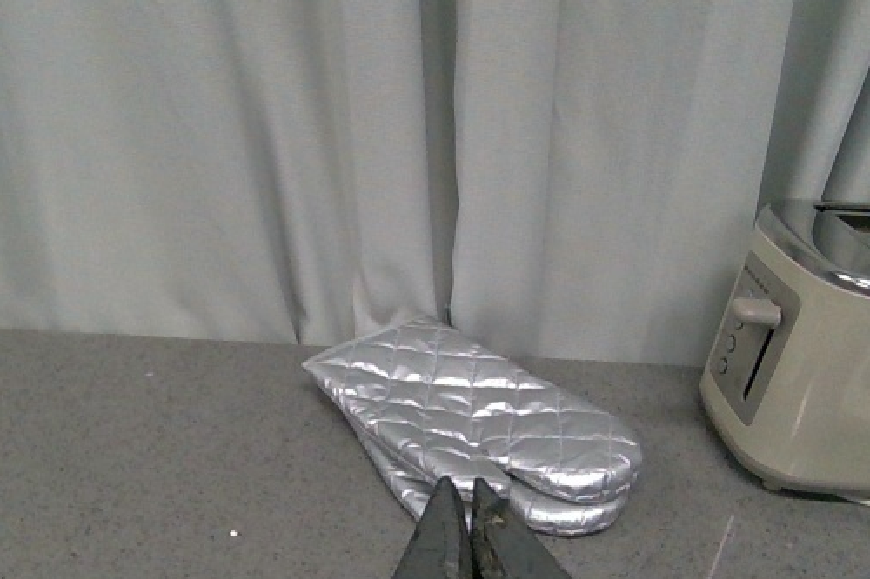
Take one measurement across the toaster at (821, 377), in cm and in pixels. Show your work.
Actual span ≈ 22.0 cm
Opposite edges: (821, 204), (821, 492)
Span in the image = 492 − 204 = 288 px
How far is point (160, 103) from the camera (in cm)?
58.3
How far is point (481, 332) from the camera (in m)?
0.68
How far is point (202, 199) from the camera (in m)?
0.63
